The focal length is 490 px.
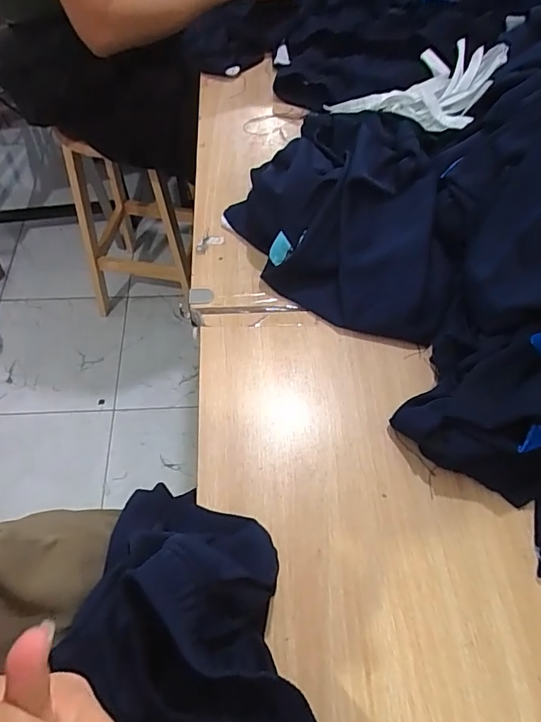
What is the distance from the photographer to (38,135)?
2.395 m

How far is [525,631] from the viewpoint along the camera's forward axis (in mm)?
399

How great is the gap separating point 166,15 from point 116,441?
3.289 ft

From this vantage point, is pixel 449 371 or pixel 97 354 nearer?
pixel 449 371

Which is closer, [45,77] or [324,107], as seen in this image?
[324,107]

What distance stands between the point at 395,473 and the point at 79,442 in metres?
1.172

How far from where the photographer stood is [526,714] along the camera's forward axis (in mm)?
369

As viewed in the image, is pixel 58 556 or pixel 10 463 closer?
pixel 58 556

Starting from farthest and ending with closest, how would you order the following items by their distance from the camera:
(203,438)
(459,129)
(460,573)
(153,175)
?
(153,175), (459,129), (203,438), (460,573)

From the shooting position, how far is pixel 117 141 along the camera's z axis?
1.023 meters

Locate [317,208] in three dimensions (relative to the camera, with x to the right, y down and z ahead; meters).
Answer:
(0.053, -0.172, 0.552)

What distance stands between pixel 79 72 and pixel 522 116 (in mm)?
751

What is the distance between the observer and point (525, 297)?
1.523ft

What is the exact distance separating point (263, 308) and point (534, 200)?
306mm

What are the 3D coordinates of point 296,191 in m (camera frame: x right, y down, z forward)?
(0.029, -0.191, 0.553)

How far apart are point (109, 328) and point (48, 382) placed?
0.825ft

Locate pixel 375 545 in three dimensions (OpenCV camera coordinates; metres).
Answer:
(0.093, 0.162, 0.432)

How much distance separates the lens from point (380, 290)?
1.754ft

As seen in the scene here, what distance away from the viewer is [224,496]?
17.49 inches

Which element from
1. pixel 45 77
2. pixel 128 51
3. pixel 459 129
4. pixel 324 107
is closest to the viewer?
pixel 459 129

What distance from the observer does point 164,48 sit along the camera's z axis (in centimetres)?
86.4

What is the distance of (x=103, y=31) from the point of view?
0.808 metres

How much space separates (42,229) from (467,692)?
6.574ft
